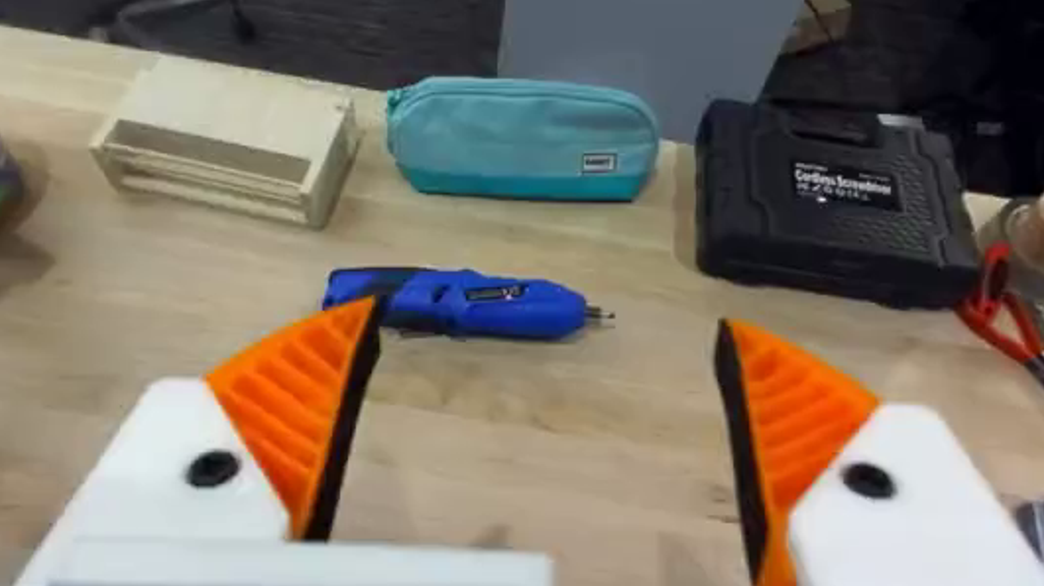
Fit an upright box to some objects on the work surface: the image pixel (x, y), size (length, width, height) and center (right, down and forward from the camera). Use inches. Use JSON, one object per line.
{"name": "blue cordless screwdriver", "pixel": [463, 301], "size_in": [8.3, 1.8, 1.8], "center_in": [-1.8, 0.6, 22.3]}
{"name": "black plastic tool case", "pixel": [877, 213], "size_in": [8.8, 5.9, 2.6], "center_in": [10.2, -2.9, 24.8]}
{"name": "wooden box", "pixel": [225, 136], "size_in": [7.7, 4.7, 2.1], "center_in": [-9.7, -5.1, 24.6]}
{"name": "teal pencil case", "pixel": [514, 138], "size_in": [9.2, 2.1, 3.7], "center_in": [0.0, -5.0, 24.4]}

